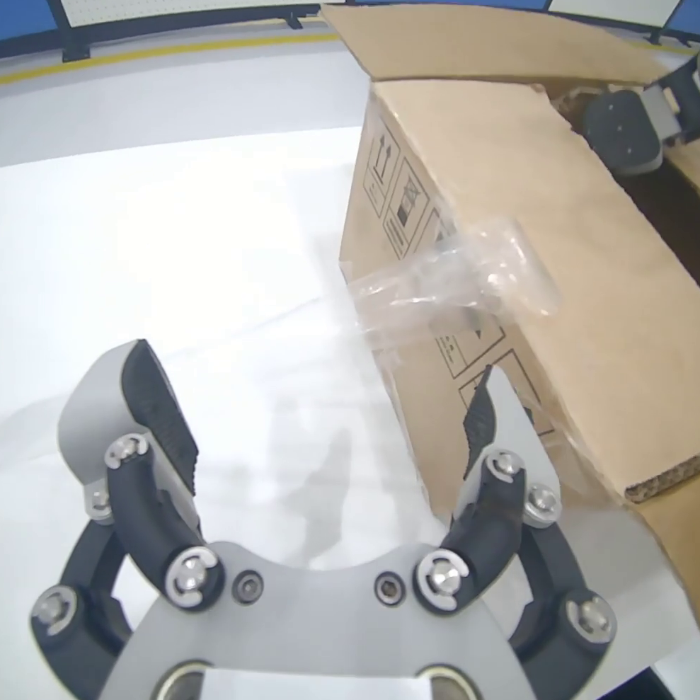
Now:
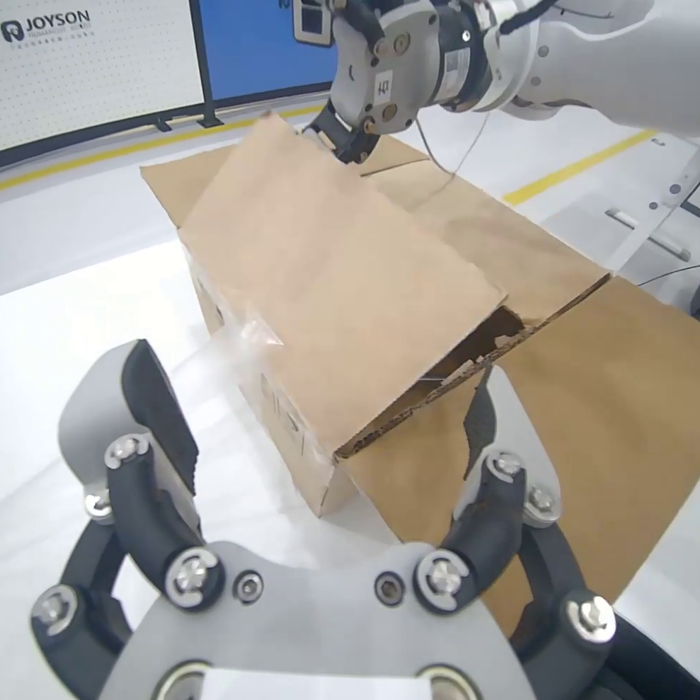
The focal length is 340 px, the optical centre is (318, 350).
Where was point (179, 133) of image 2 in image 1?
[310, 33]
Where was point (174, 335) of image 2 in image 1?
[293, 246]
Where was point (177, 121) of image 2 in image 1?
[310, 19]
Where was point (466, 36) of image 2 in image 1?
out of view
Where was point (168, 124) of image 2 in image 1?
[300, 21]
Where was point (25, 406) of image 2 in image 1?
[115, 282]
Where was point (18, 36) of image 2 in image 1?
out of view
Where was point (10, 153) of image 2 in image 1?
[137, 24]
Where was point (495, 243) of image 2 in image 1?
out of view
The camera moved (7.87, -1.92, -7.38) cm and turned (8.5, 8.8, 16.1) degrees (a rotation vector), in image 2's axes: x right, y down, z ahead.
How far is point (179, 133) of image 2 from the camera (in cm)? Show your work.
Match in image 1: (310, 33)
Lens distortion: too large to triangulate
Depth ≈ 207.2 cm
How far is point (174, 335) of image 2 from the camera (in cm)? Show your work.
Match in image 1: (293, 246)
Lens distortion: small
Corrected for the turn = (293, 246) rotated by (-8.5, -8.8, -16.1) degrees = (221, 315)
Disparity in x = 221 − 174 = 47 px
Pixels from centre = 221 − 318 = -97 px
Depth = (focal length × move right − pixels from centre × move ahead) / disparity = (340 × 7.87 − (-97) × (-7.38)) / 47 = (2675.8 − 715.86) / 47 = 1959.94 / 47 = 41.7 cm
